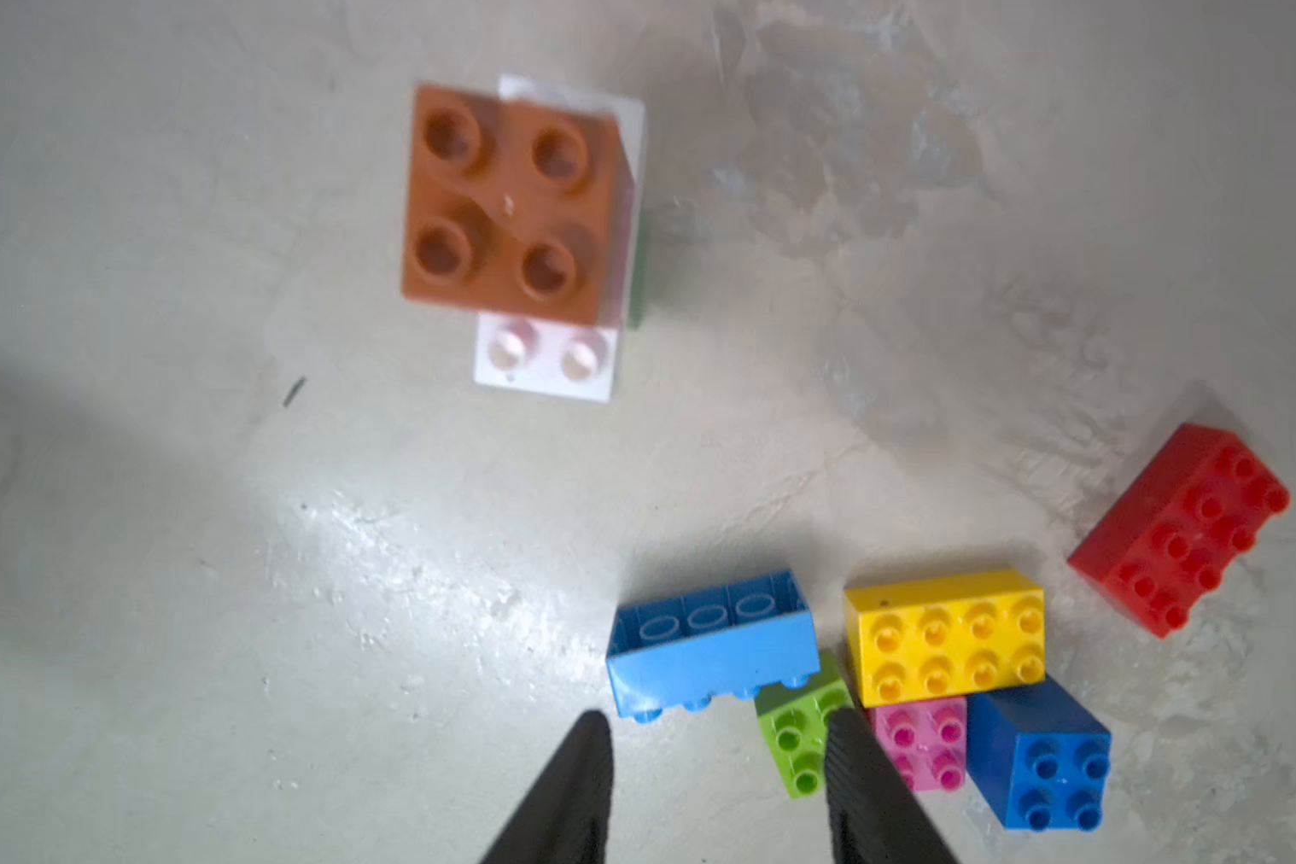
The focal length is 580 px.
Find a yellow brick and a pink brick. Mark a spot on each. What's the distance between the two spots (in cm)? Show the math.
Yellow brick: pixel (947, 635), depth: about 19.2 cm
Pink brick: pixel (919, 732), depth: about 19.8 cm
Gap across the image: about 3.4 cm
Depth gap = 19.8 - 19.2 = 0.6 cm
Total distance = sqrt(gap across the image^2 + depth gap^2) = sqrt(3.4^2 + 0.6^2) = 3.5 cm
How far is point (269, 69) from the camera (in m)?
0.18
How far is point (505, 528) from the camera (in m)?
0.20
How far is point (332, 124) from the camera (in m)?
0.18
